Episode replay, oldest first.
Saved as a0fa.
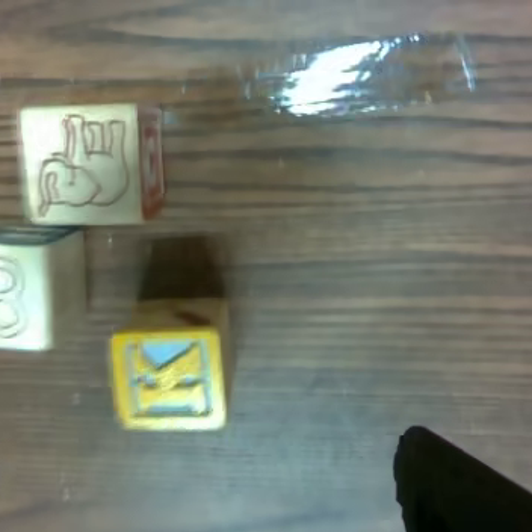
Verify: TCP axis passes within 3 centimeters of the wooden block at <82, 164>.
no
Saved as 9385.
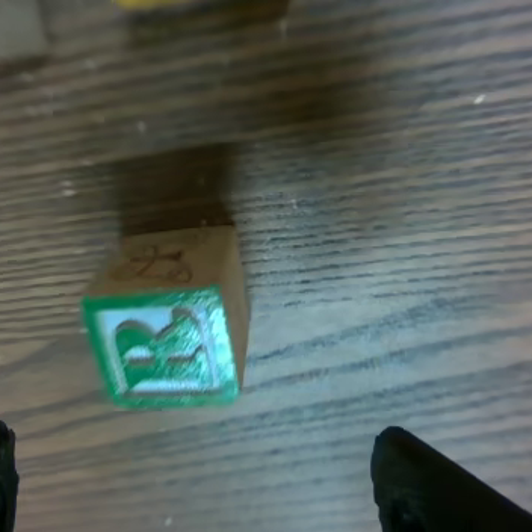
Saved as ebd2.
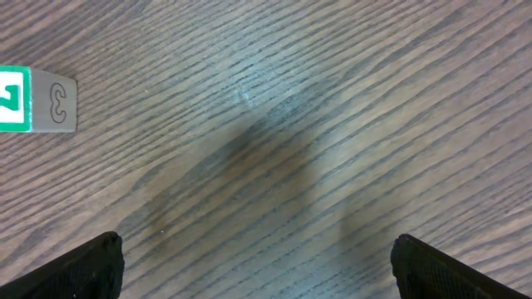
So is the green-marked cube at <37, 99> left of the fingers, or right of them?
left
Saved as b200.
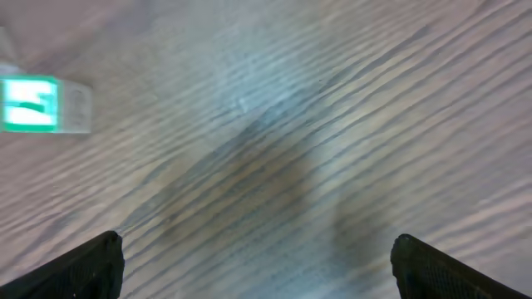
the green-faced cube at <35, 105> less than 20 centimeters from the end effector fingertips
yes
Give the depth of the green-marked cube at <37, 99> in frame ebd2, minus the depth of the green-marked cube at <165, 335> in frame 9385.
2.6 centimeters
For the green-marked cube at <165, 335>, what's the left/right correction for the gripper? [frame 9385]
left: 0.8 centimeters
